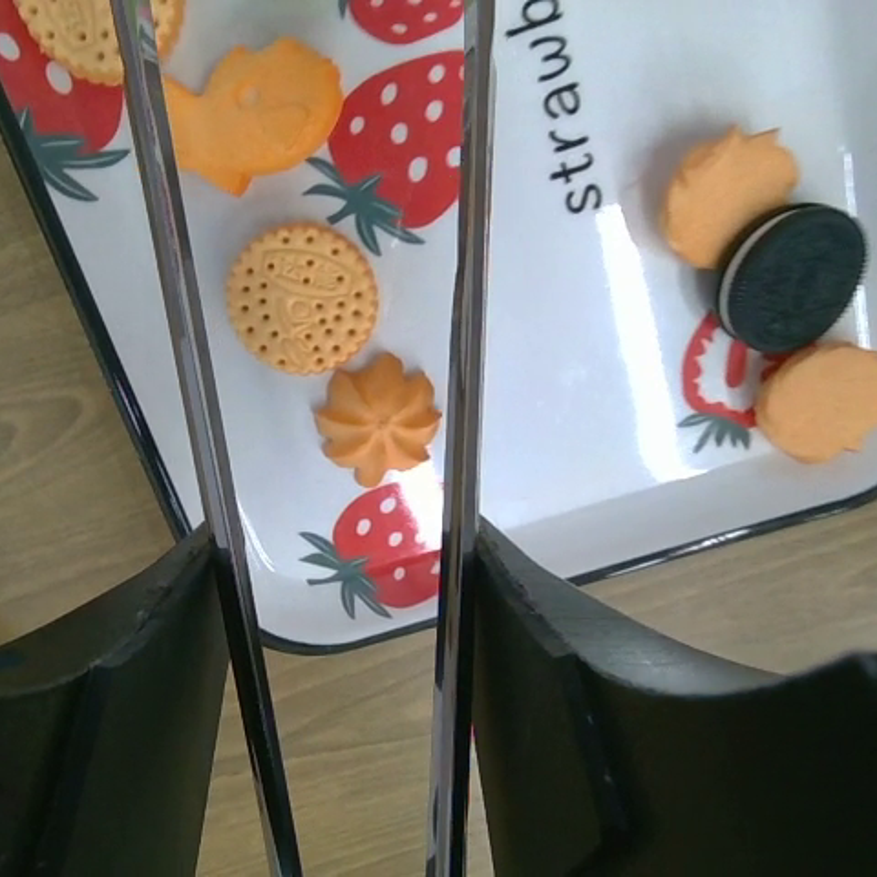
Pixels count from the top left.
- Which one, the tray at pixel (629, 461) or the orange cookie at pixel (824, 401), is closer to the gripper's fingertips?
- the tray
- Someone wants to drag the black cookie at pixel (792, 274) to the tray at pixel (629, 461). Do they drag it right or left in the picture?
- left
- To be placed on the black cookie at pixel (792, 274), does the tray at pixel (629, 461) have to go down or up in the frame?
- up
